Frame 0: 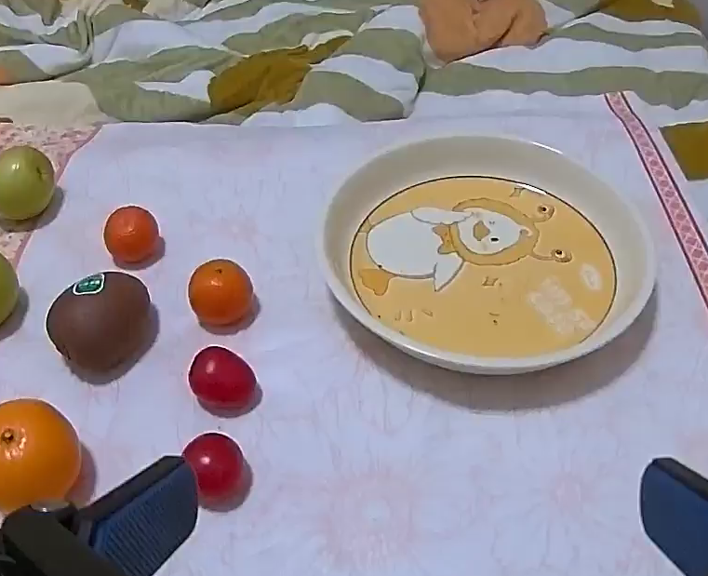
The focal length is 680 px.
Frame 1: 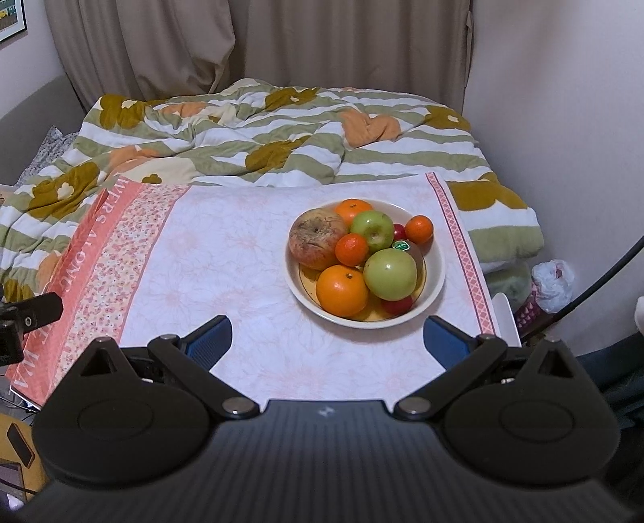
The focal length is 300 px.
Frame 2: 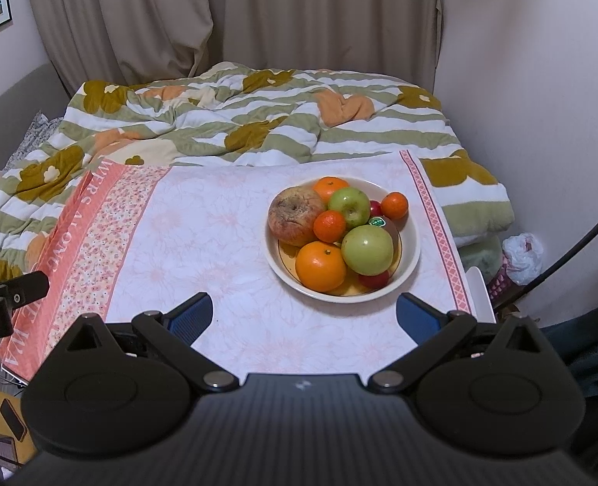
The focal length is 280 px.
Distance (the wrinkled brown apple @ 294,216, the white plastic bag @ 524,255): 74.7 cm
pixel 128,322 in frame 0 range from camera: 37.8 cm
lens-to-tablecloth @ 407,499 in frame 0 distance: 32.5 cm
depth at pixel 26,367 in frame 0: 38.9 cm
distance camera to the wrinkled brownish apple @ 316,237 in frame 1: 33.7 cm
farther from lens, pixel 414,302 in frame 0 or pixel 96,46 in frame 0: pixel 96,46 in frame 0
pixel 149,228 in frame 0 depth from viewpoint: 43.6 cm
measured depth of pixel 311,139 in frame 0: 53.1 cm
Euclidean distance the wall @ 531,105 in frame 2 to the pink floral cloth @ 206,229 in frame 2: 94.2 cm
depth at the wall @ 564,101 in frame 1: 59.1 cm
